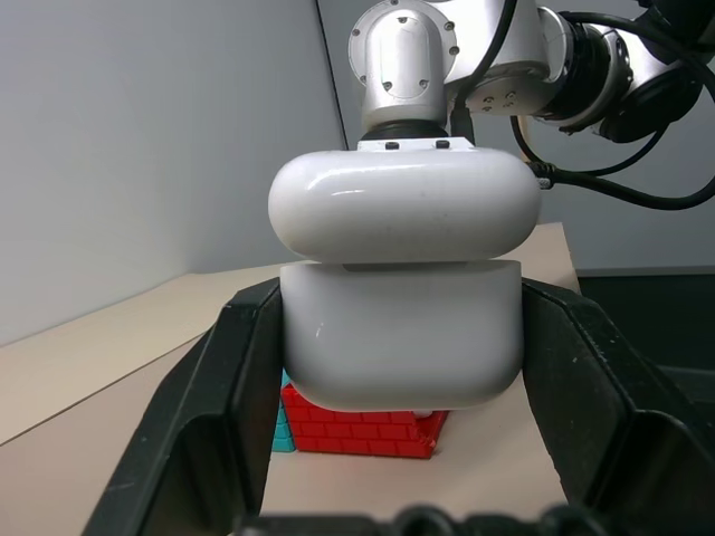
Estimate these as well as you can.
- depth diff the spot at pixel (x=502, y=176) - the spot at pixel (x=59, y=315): -25.2 inches
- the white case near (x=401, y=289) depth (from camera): 3.4 inches
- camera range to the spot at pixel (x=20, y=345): 25.2 inches
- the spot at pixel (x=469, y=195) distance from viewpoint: 3.0 inches
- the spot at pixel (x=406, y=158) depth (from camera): 3.0 inches
